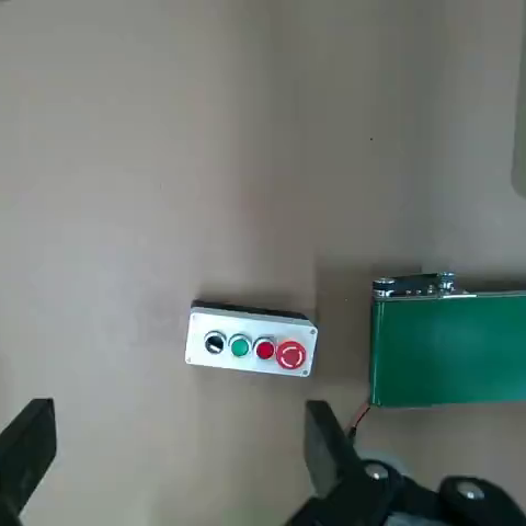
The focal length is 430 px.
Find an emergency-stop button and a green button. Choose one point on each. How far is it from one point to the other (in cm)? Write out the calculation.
Emergency-stop button: at (289, 353), depth ≈ 54.8 cm
Green button: at (239, 347), depth ≈ 55.4 cm
Difference across the image ≈ 6.5 cm
Depth difference = 55.4 - 54.8 = 0.6 cm
Straight-line distance = √(difference across the image² + depth difference²) = √(6.5² + 0.6²) = 6.5 cm
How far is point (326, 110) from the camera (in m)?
0.580
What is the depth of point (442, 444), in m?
0.670
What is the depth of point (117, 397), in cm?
64.4
